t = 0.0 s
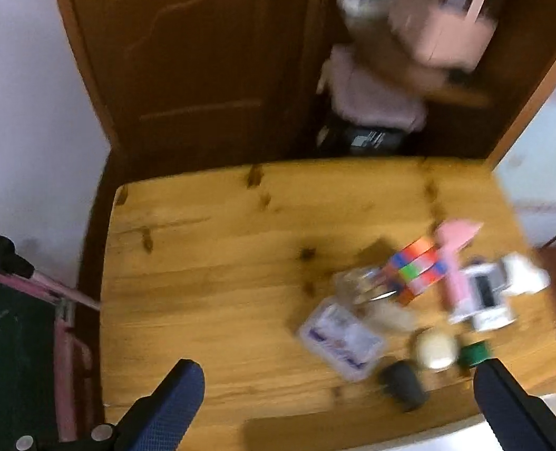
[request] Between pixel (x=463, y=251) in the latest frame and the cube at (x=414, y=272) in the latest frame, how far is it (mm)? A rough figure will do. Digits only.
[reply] 138
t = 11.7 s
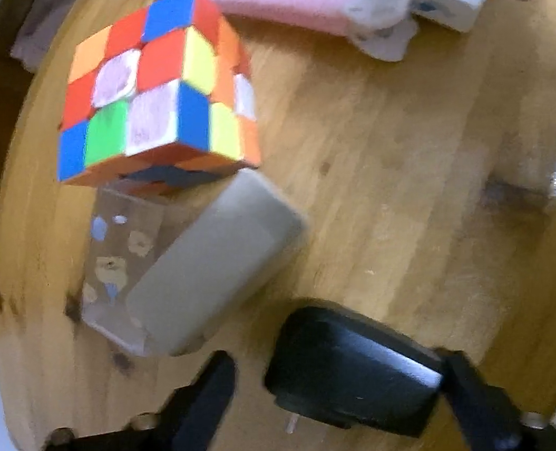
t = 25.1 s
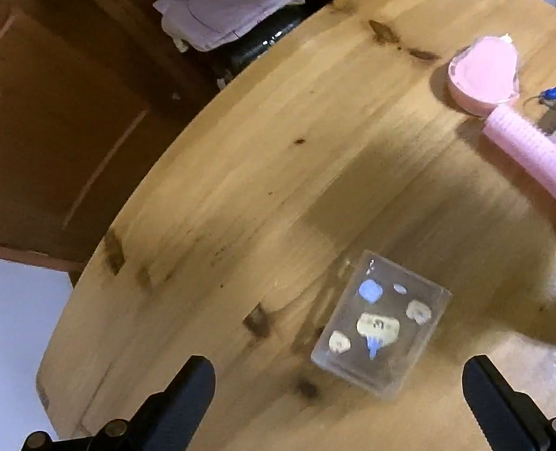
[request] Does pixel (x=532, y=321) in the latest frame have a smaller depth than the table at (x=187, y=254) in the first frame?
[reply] yes
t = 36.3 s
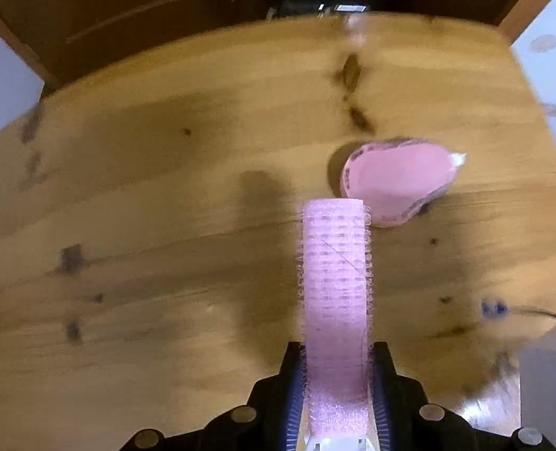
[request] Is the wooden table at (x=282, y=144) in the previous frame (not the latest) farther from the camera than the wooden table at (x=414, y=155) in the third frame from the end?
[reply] yes
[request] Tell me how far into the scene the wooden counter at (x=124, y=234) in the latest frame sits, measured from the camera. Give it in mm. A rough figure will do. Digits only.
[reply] 201
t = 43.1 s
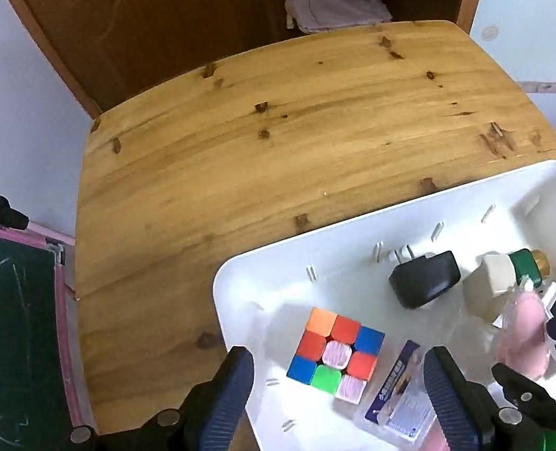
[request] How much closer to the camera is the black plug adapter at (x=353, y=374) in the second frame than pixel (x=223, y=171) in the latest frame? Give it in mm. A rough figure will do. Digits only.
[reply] 274
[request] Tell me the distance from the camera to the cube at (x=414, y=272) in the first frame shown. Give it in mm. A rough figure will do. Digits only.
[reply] 342
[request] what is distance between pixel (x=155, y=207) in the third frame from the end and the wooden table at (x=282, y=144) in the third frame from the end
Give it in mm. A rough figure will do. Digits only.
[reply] 108
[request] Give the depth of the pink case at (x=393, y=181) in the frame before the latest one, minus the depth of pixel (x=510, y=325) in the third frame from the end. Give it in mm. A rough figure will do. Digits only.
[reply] 43
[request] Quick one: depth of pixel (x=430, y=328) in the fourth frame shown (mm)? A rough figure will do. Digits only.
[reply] 173
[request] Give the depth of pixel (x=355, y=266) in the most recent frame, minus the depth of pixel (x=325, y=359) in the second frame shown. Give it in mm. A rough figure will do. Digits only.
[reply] 187
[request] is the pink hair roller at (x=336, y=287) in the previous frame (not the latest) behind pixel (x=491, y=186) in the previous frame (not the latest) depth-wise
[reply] no
